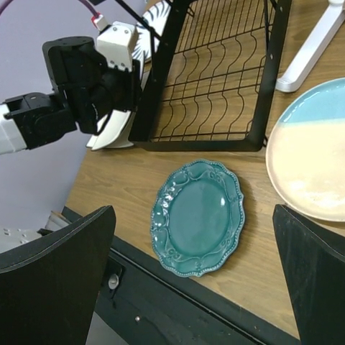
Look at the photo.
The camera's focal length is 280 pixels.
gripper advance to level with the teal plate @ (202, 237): 5.8 inches
